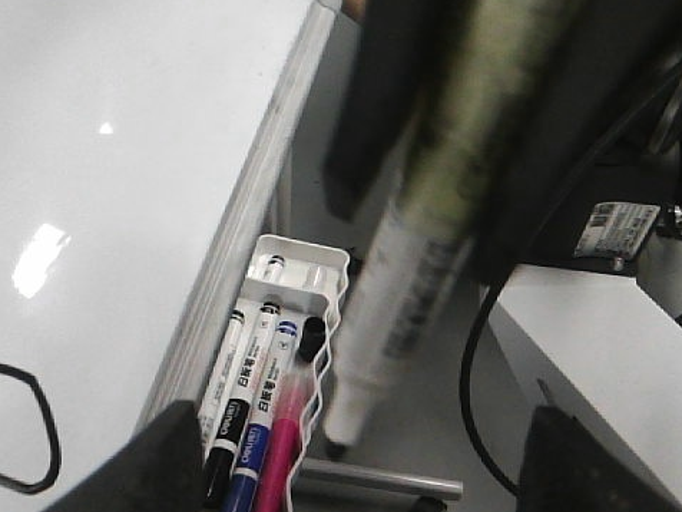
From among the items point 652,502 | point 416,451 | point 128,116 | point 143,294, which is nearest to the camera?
point 652,502

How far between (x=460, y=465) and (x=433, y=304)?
1.159m

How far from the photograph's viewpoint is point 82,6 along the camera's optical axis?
0.310 m

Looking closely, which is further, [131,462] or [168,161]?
[168,161]

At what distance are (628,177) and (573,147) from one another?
32.7 cm

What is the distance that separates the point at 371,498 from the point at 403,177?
1118 mm

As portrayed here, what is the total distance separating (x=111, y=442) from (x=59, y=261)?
6.6cm

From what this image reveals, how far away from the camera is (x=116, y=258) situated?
0.273 meters

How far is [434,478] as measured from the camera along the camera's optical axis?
1.191m

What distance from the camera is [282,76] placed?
1.297ft

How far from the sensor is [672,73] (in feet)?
1.181

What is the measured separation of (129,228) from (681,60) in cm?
28.2

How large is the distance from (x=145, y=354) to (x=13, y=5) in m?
0.147

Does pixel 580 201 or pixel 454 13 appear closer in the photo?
pixel 454 13

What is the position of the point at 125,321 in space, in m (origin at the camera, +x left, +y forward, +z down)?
(0.079, 0.265, 0.024)

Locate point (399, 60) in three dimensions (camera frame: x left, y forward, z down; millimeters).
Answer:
(-9, 113, -31)

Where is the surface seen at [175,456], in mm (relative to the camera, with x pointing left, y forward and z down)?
(22, 95, 27)

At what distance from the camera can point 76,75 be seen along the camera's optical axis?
293 millimetres

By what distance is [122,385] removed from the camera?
253 millimetres

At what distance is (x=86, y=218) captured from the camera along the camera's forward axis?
0.887 feet

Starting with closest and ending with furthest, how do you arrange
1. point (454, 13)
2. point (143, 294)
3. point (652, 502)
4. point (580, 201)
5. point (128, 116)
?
1. point (652, 502)
2. point (454, 13)
3. point (143, 294)
4. point (128, 116)
5. point (580, 201)

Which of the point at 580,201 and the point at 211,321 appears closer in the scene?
the point at 211,321

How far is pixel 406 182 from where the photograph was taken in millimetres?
123
